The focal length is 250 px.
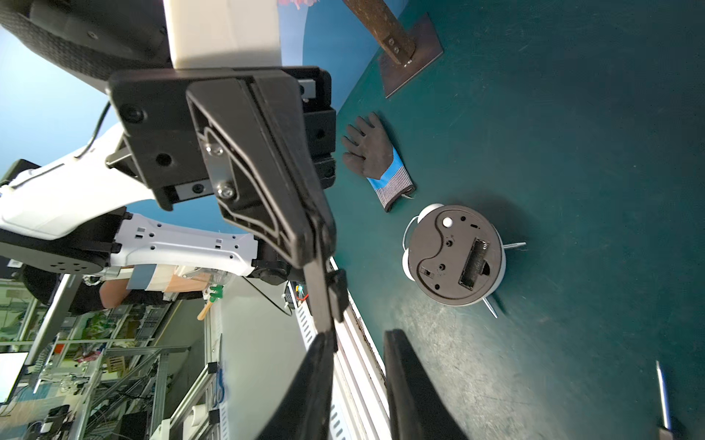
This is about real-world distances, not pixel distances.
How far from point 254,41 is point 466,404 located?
39.2 cm

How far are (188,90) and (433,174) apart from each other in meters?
0.389

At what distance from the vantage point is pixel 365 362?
0.409m

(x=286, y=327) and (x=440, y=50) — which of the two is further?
(x=286, y=327)

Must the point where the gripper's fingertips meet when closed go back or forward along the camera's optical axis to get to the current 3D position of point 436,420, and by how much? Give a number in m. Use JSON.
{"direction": "back", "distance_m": 0.042}

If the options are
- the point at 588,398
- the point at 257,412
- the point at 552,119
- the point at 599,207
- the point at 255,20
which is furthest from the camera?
the point at 257,412

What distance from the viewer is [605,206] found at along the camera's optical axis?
266 mm

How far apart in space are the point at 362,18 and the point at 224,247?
469 mm

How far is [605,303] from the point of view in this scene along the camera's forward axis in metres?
0.245

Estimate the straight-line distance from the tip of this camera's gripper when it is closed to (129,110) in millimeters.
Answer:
126

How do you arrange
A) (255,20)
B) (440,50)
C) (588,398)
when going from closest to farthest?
(255,20) → (588,398) → (440,50)

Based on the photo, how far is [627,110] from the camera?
0.276m

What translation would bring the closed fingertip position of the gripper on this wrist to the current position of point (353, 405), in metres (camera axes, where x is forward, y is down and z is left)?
(0.306, 0.248, -0.001)

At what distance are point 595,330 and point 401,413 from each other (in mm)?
302

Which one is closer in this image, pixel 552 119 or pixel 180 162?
pixel 180 162

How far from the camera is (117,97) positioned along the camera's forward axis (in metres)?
0.094

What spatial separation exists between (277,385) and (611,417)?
544 millimetres

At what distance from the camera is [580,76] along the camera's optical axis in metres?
0.317

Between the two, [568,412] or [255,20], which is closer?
[255,20]

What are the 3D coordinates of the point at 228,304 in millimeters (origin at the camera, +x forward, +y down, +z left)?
(828, 300, 415)

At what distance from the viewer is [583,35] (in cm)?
32.9

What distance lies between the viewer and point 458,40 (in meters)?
0.477

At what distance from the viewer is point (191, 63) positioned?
0.104 m

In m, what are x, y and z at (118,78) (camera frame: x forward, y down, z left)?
(0.095, -0.047, 0.090)

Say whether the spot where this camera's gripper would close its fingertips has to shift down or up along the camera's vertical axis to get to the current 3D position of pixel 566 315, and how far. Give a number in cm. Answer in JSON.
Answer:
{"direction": "down", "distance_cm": 5.5}

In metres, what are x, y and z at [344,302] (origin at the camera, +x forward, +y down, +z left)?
(0.096, 0.034, 0.003)

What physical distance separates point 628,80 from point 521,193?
0.518ft
